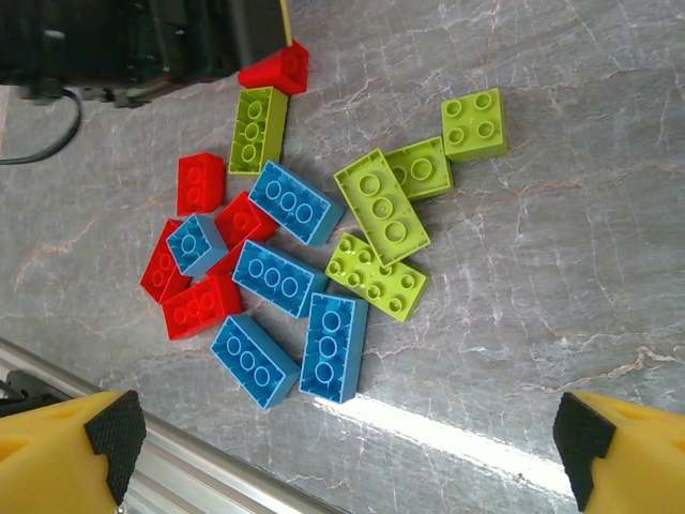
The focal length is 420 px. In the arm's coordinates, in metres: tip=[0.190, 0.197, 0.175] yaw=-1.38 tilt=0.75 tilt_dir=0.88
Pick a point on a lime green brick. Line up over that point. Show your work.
Lime green brick: pixel (393, 229)
Spot straight below the gripper: (496, 342)
Error right in the image ≈ -0.053 m
Error up in the image ≈ 0.065 m
Image right, in the arm's axes = (cos(yaw), sin(yaw)) = (cos(-1.38), sin(-1.38)) = (0.190, -0.982)
Image up, in the arm's axes = (-sin(yaw), cos(yaw)) = (0.982, 0.190)
Move = error right × image right + error up × image up = -0.053 × (0.190, -0.982) + 0.065 × (0.982, 0.190) = (0.054, 0.064) m
Goal = tip + move = (0.190, 0.197) + (0.054, 0.064) = (0.244, 0.261) m
Length of the move = √(0.054² + 0.064²) = 0.084 m
Lined up to begin with (within 0.02 m)? 0.084 ≥ 0.02, so no
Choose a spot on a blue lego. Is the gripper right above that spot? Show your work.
Blue lego: pixel (295, 206)
Spot straight below the gripper: (496, 342)
Error right in the image ≈ -0.121 m
Error up in the image ≈ 0.085 m
Image right, in the arm's axes = (cos(yaw), sin(yaw)) = (cos(-1.38), sin(-1.38)) = (0.190, -0.982)
Image up, in the arm's axes = (-sin(yaw), cos(yaw)) = (0.982, 0.190)
Move = error right × image right + error up × image up = -0.121 × (0.190, -0.982) + 0.085 × (0.982, 0.190) = (0.060, 0.135) m
Goal = tip + move = (0.190, 0.197) + (0.060, 0.135) = (0.250, 0.332) m
Length of the move = √(0.060² + 0.135²) = 0.148 m
Lined up (within 0.02 m)? 0.148 ≥ 0.02, so no
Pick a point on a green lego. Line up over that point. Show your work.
Green lego: pixel (474, 134)
Spot straight below the gripper: (496, 342)
Error right in the image ≈ -0.003 m
Error up in the image ≈ 0.114 m
Image right, in the arm's axes = (cos(yaw), sin(yaw)) = (cos(-1.38), sin(-1.38)) = (0.190, -0.982)
Image up, in the arm's axes = (-sin(yaw), cos(yaw)) = (0.982, 0.190)
Move = error right × image right + error up × image up = -0.003 × (0.190, -0.982) + 0.114 × (0.982, 0.190) = (0.111, 0.025) m
Goal = tip + move = (0.190, 0.197) + (0.111, 0.025) = (0.301, 0.222) m
Length of the move = √(0.111² + 0.025²) = 0.114 m
Lined up to begin with (within 0.02 m)? 0.114 ≥ 0.02, so no
